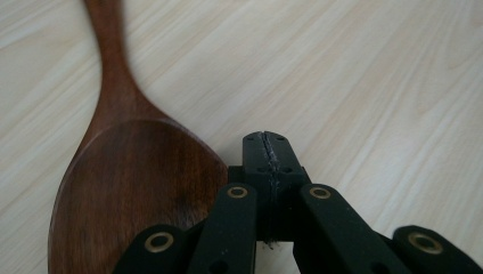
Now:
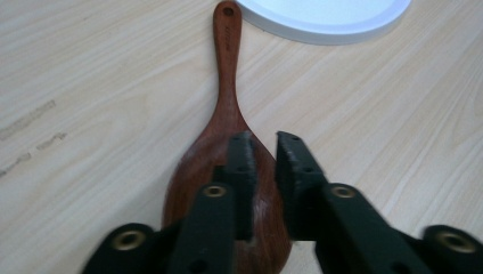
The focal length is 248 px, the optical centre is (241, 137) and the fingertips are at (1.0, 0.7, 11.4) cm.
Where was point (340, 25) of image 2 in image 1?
out of view
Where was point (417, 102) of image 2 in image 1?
[369, 58]
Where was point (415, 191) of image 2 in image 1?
[373, 175]
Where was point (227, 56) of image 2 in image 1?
[102, 14]
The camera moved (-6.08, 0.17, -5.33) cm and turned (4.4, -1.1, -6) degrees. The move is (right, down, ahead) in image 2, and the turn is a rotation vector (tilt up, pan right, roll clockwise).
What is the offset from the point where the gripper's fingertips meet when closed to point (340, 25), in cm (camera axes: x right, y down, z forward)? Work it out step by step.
In image 1: out of view, so can't triangulate
Depth by eye ≈ 21.0 cm
Right of the camera = (x - centre x) × depth / focal length = (340 - 241) × 21.0 / 248 = 8.4 cm
Down from the camera = (y - centre y) × depth / focal length = (25 - 137) × 21.0 / 248 = -9.5 cm
From the fingertips = (right, down, depth) - fingertips = (8.4, -9.5, 21.0) - (1.0, 0.7, 11.4) = (7.4, -10.2, 9.6) cm
Between the fingers? no
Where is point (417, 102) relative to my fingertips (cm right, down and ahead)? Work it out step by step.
In image 1: (369, 58)
Lens distortion: small
With the camera's turn undone = (369, 58) rotated by (-4.4, 1.1, 6) degrees = (379, 92)
Shift in x = 379 - 417 = -38 px
Pixels from centre = 379 - 241 = 138 px
Depth = (focal length × move right - pixels from centre × move ahead) / shift = (248 × (-6.08) - 138 × (-5.33)) / (-38) = (-1507.84 - (-735.54)) / (-38) = -772.3 / (-38) = 20.3 cm
Right of the camera = (x - centre x) × depth / focal length = (417 - 241) × 20.3 / 248 = 14.4 cm
Down from the camera = (y - centre y) × depth / focal length = (102 - 137) × 20.3 / 248 = -2.9 cm
From the fingertips = (right, down, depth) - fingertips = (14.4, -2.9, 20.3) - (1.0, 0.7, 11.4) = (13.4, -3.6, 8.9) cm
Between the fingers? no
